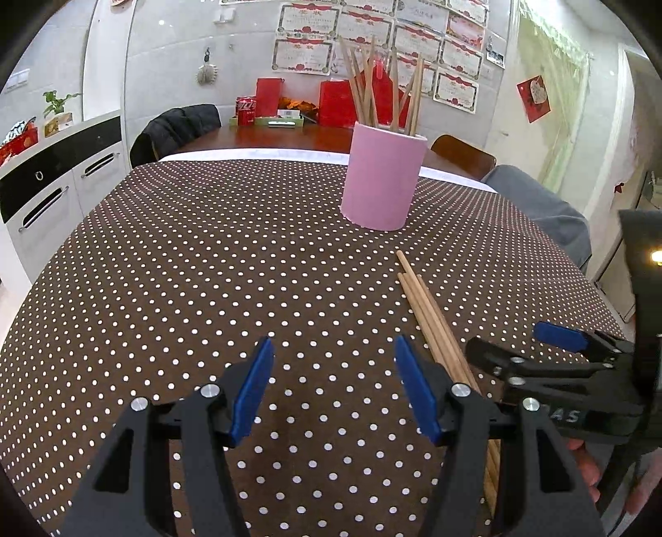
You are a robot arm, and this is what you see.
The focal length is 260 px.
If you measured from the camera, how much farther would the counter at (207, 269) be than the surface at (252, 438)? No need to be exact.
Approximately 0.09 meters
Calculate the distance from the counter at (207, 269) to the pink holder at (383, 180). No need to be exact.
Approximately 0.19 meters
I'd like to know the distance between the surface at (193, 276) and the surface at (530, 177). No need to be exact.
Approximately 0.87 meters
Please tell me the depth of the pink holder at (383, 180) as seen from the camera. No need to be exact.
Approximately 0.24 meters
I want to know how far the surface at (144, 310) is from the camera. No need to be exact.
Approximately 0.15 meters
Please compute the straight-line distance between the surface at (278, 340) and the surface at (243, 256). No need to be exact.
Approximately 0.09 meters
Depth estimate for the surface at (193, 276), please. No need to be exact.
Approximately 0.18 meters
In this image, which is closer: the surface at (278, 340) or the surface at (334, 436)?
The surface at (334, 436)
